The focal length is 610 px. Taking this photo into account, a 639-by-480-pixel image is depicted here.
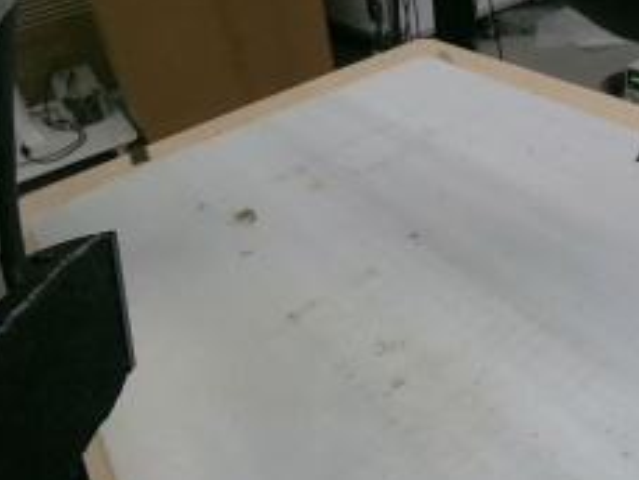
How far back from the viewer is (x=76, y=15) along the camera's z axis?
260.6cm

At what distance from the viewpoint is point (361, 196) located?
0.536 meters

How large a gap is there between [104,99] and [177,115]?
1.776 feet

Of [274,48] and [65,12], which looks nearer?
[274,48]

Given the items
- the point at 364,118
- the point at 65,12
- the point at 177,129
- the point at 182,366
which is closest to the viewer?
the point at 182,366

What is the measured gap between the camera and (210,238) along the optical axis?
1.728 feet

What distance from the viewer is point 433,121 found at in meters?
0.626

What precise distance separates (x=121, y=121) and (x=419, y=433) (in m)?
2.373

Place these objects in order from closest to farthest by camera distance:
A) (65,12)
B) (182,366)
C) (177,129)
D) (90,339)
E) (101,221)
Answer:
(90,339), (182,366), (101,221), (177,129), (65,12)

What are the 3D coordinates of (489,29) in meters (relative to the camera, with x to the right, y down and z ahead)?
(0.849, -1.050, 2.959)

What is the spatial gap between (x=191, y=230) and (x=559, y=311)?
1.036 feet

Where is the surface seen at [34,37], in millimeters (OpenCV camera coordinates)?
(-1193, -851, 2579)

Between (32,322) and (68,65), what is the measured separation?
2924 mm

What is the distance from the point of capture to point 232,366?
40.3cm

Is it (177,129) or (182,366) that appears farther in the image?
(177,129)

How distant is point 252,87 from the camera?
232.6 centimetres

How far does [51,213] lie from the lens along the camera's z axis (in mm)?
616

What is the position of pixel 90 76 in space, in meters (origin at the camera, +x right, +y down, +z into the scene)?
(-0.980, -0.703, 2.635)

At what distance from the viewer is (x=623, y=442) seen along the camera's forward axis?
0.306 metres

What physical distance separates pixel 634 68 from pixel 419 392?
1979mm

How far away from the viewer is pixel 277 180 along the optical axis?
0.587 metres

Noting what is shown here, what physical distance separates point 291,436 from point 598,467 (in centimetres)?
16.4

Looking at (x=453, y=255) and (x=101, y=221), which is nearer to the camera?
(x=453, y=255)
